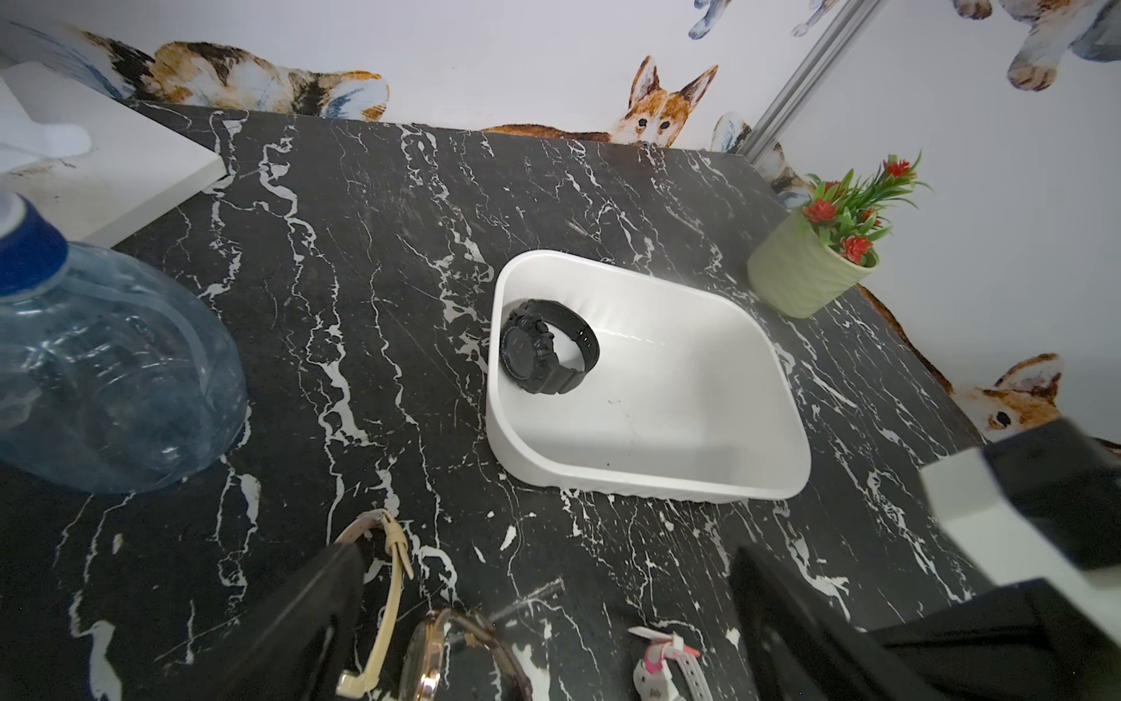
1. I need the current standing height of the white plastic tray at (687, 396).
6.5 cm
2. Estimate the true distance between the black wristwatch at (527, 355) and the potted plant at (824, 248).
33.9 cm
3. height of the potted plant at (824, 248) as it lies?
15.9 cm
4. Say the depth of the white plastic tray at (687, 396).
35.7 cm
